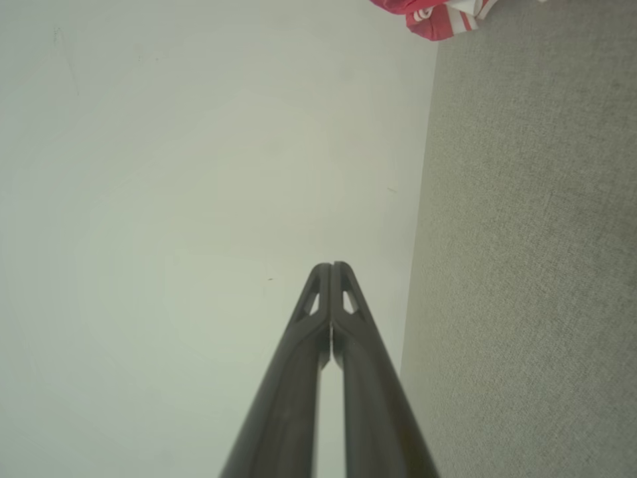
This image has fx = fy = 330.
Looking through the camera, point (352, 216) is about 568 millimeters away.
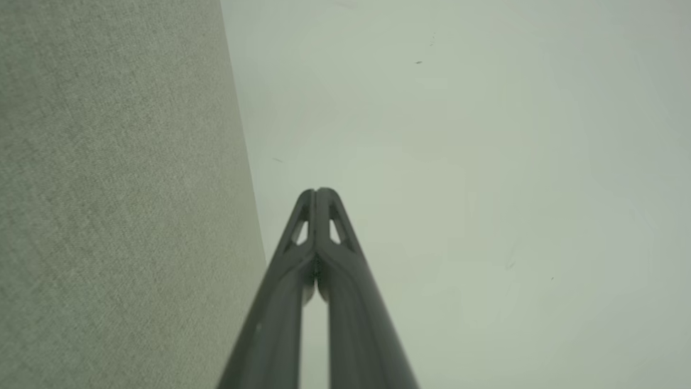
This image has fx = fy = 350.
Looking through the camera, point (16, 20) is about 125 millimeters away.
